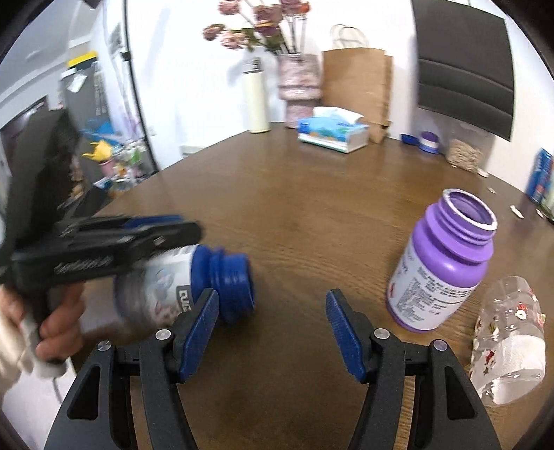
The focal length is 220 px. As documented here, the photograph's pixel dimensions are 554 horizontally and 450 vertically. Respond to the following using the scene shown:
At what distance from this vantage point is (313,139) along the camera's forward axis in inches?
17.79

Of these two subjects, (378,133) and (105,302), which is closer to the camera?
(105,302)

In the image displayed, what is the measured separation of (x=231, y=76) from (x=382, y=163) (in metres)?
0.712

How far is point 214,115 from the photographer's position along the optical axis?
2.947 ft

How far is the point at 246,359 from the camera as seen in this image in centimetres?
13.0

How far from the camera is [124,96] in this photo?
131.4 cm

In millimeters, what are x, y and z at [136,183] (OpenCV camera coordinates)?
(-1168, -356, 1501)

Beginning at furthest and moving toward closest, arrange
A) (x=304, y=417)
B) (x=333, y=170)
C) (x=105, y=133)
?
(x=105, y=133) → (x=333, y=170) → (x=304, y=417)

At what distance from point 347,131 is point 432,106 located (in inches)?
9.08

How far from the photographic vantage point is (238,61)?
658 mm

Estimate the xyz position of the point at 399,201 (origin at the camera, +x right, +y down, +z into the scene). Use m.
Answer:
(0.172, -0.035, 0.269)

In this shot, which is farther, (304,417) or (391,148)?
(391,148)

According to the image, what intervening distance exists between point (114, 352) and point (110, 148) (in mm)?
2338

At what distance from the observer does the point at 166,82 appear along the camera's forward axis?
930 millimetres

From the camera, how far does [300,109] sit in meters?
0.565

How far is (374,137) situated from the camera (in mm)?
476

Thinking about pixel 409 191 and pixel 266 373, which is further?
pixel 409 191

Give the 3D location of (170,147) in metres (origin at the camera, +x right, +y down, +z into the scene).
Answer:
(-0.718, -0.537, 1.272)

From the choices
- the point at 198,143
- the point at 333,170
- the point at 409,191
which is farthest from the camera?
the point at 198,143

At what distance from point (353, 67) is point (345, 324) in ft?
1.979

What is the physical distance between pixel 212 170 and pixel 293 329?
0.337m

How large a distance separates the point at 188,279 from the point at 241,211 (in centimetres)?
16.7

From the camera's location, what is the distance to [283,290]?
176mm
